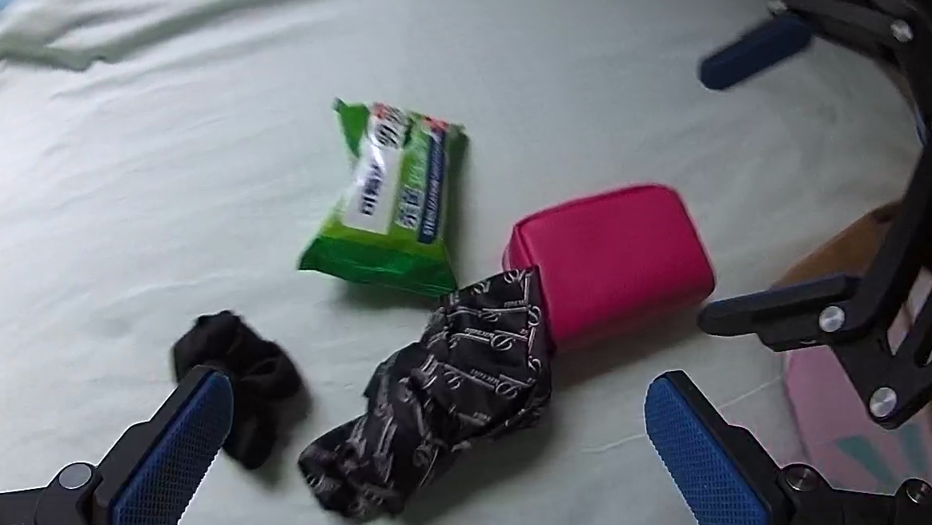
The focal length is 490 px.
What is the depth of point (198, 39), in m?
0.32
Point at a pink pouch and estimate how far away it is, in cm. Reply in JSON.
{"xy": [616, 257], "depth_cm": 20.7}
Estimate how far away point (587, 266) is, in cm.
20.5
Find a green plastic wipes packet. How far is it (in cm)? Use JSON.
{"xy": [384, 232], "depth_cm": 21.8}
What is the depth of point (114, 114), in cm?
28.6
